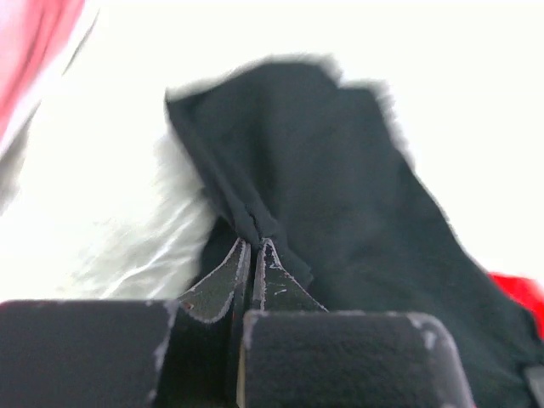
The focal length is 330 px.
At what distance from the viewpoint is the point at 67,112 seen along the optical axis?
244mm

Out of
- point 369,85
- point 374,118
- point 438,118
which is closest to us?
point 374,118

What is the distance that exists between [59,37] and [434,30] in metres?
0.429

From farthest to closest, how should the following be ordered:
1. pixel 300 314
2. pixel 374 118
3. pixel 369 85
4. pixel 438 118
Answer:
pixel 438 118 → pixel 369 85 → pixel 374 118 → pixel 300 314

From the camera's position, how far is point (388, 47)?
15.44 inches

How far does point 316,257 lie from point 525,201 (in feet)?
1.776

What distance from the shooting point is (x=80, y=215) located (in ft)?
0.840

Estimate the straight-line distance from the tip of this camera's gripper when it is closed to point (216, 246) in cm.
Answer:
16.0

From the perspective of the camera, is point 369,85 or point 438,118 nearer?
point 369,85

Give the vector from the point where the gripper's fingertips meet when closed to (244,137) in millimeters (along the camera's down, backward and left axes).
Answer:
(-73, -121, 15)

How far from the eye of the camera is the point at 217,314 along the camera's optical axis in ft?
0.226

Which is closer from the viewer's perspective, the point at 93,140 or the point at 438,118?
the point at 93,140

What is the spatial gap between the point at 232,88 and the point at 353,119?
0.123 metres

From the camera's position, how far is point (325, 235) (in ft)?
0.943

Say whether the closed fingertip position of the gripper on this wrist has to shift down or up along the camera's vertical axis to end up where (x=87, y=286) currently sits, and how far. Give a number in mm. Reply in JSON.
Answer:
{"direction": "down", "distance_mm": 46}

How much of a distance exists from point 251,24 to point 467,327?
0.328 meters

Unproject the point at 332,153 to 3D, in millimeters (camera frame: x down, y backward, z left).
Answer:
(-48, -303, -56)

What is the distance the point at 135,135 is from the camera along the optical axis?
0.269 m

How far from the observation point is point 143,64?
26.5 centimetres

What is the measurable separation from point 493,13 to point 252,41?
369mm

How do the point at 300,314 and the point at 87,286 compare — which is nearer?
the point at 300,314

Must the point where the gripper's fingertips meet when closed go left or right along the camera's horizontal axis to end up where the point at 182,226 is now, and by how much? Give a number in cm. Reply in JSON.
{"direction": "left", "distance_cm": 7.3}

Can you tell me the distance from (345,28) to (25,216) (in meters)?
0.349

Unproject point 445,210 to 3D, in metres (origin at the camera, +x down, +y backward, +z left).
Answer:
(0.006, -0.486, -0.257)

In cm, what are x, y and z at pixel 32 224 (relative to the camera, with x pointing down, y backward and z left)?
(1.4, -24.2, 17.5)

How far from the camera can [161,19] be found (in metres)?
0.268

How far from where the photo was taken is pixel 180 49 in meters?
0.278
